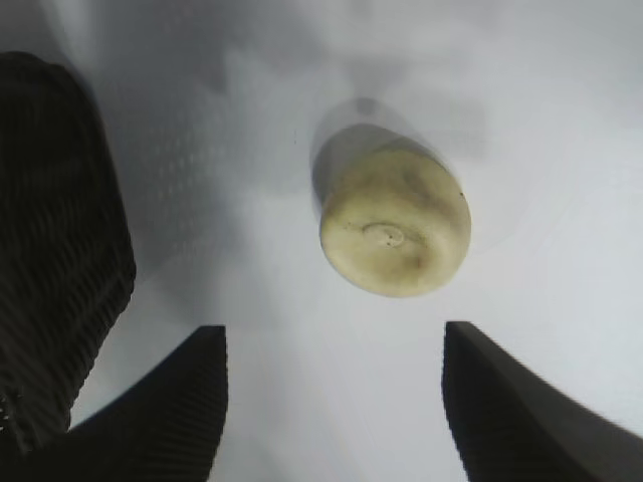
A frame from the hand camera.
### What's the distance from my viewpoint to the basket at x=50, y=251? Roughly is fine.
20 cm

### Order the spot at pixel x=102, y=366 and the spot at pixel x=506, y=302 by distance to the camera: which is closest?
the spot at pixel x=506, y=302

### Okay, how far behind the spot at pixel x=390, y=205 does the spot at pixel x=177, y=217 sit? Roughly is fine.
7 cm

### Which of the two, the pastry at x=395, y=230 or the spot at pixel x=503, y=265, is further from the camera?
the spot at pixel x=503, y=265

### Please tell me the depth of the spot at pixel x=579, y=256 as seen from the camera. Roughly is fine.
21 cm

### I'd like the distance from the camera to the spot at pixel x=628, y=140. Roughly is fine.
19 cm

